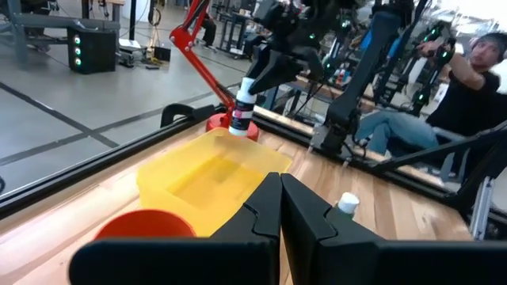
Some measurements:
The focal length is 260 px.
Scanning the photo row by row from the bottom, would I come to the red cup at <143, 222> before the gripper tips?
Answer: Yes
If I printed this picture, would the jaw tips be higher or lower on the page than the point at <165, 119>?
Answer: Lower
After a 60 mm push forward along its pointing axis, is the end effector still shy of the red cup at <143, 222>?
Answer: Yes
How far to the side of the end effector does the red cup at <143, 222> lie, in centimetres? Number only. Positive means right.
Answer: -12.2
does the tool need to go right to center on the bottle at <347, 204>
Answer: Yes
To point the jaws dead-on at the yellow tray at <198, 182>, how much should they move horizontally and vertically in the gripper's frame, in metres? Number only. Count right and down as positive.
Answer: -0.122, 0.184
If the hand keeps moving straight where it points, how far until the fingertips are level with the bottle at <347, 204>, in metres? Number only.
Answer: 0.266
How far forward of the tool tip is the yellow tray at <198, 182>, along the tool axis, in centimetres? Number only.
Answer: 34.8
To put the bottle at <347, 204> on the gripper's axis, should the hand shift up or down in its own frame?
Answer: down
